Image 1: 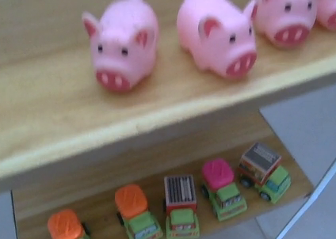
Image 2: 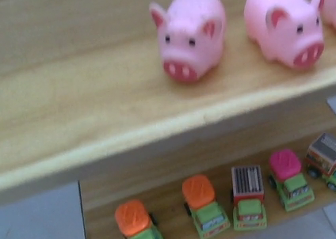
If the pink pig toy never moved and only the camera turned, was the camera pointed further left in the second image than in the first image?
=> Yes
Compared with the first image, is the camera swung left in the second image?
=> Yes
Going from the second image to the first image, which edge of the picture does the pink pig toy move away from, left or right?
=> Right
